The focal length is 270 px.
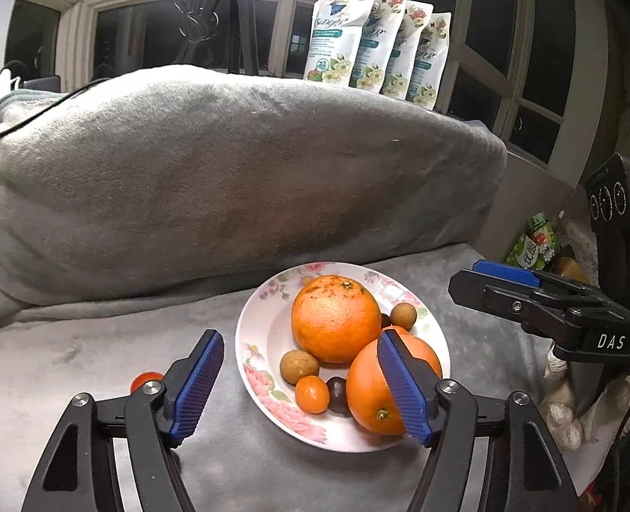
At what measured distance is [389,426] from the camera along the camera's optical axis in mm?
124

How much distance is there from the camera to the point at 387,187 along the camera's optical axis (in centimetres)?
26.6

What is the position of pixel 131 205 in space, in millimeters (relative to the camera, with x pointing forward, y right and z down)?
(154, -129, -37)

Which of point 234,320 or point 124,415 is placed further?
point 234,320

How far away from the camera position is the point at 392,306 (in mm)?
252

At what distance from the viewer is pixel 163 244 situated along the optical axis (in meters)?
0.18

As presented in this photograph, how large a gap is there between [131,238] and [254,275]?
12.4cm

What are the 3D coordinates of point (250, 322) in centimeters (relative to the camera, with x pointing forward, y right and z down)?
(20.0, -5.1, 5.2)

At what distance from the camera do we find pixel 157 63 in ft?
2.02

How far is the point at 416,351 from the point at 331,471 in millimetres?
104

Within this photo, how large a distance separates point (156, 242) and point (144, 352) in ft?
0.31

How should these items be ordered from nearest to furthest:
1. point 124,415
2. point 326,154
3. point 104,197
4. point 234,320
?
point 124,415 < point 104,197 < point 326,154 < point 234,320

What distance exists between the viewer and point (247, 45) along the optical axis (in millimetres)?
209

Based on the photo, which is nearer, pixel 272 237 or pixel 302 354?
pixel 302 354

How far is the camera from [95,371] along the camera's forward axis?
0.15 m

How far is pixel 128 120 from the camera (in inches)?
4.88

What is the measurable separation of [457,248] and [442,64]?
34.0 cm

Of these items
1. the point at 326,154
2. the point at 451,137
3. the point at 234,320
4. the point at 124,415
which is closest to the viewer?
the point at 124,415

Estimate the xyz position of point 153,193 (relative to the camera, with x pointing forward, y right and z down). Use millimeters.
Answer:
(157, -111, -44)

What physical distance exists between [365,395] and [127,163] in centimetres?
20.5

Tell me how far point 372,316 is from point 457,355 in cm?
13.0

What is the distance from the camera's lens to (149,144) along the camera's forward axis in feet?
0.45

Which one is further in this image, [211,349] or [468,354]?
[468,354]
